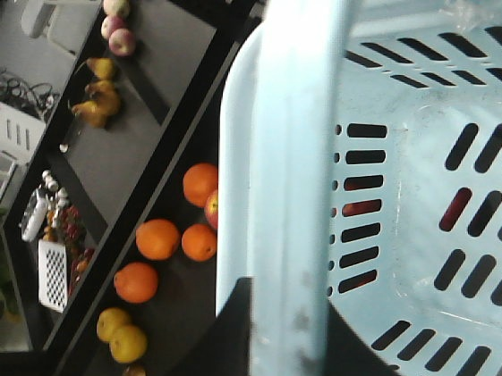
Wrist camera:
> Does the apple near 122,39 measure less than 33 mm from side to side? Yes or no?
no
